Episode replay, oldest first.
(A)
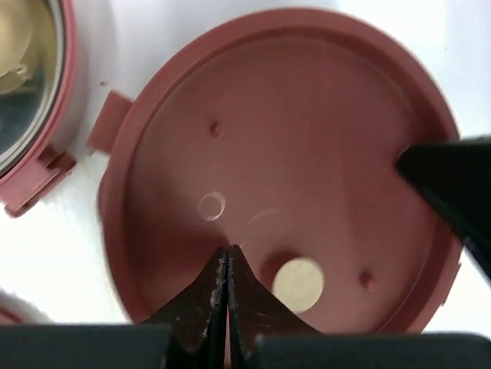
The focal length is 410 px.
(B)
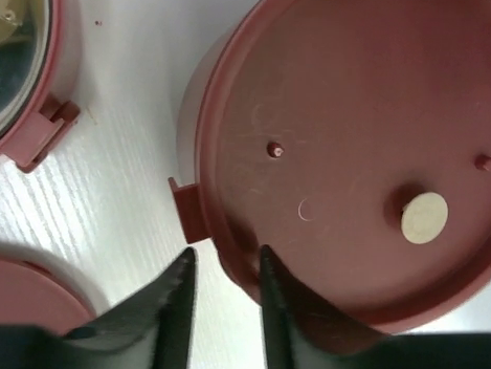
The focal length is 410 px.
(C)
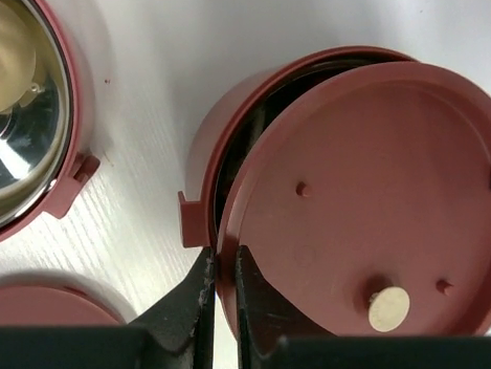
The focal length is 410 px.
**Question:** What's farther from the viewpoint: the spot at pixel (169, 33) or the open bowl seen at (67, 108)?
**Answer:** the spot at pixel (169, 33)

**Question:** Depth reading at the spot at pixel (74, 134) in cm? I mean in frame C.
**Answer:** 18.4 cm

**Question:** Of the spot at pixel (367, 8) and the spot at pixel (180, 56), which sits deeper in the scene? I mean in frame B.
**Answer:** the spot at pixel (180, 56)

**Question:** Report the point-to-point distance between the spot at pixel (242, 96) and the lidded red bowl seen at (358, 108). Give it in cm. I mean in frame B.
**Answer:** 4.5 cm

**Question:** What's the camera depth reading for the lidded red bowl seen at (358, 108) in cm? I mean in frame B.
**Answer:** 15.4 cm

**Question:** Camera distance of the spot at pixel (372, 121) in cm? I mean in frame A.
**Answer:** 16.4 cm

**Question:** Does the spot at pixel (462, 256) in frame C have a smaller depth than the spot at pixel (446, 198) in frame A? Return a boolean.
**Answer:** false

